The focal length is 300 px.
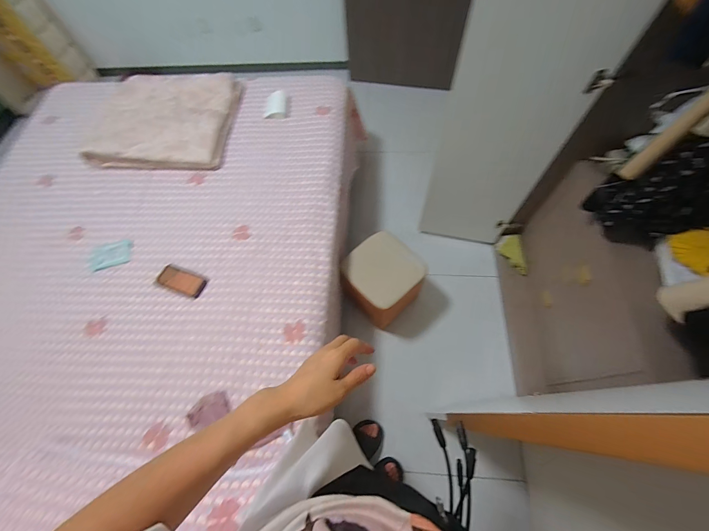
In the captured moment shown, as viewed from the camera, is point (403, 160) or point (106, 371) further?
point (403, 160)

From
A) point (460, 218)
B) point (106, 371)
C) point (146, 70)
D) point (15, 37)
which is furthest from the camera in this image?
point (146, 70)

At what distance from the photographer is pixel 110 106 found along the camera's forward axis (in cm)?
123.6

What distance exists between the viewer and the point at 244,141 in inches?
49.41

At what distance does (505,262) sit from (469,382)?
1.866 feet

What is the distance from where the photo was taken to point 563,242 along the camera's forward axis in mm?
1109

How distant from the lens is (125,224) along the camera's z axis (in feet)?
3.616

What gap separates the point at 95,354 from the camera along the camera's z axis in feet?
3.085

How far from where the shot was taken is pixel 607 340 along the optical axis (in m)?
0.956

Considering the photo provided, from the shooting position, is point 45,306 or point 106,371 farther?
point 45,306

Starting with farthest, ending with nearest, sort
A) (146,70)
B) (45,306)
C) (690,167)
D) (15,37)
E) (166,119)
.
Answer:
(146,70) → (15,37) → (166,119) → (45,306) → (690,167)

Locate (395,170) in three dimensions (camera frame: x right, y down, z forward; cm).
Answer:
(26.8, -63.0, 200.5)

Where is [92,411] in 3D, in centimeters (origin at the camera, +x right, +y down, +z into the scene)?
(-73.4, 41.0, 85.1)

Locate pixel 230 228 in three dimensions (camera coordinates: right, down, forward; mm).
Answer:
(-450, -135, 1106)

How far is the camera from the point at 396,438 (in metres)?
1.319

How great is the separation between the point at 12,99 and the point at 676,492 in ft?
10.891

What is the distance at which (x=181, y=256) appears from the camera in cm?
106.4

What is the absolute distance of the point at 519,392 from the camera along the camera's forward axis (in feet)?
4.077

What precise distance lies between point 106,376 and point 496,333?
144.3cm

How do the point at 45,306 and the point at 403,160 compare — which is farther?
the point at 403,160

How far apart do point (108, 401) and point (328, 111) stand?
1.272m

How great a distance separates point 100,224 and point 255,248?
1.904ft

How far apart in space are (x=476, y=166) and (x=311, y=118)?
0.745m
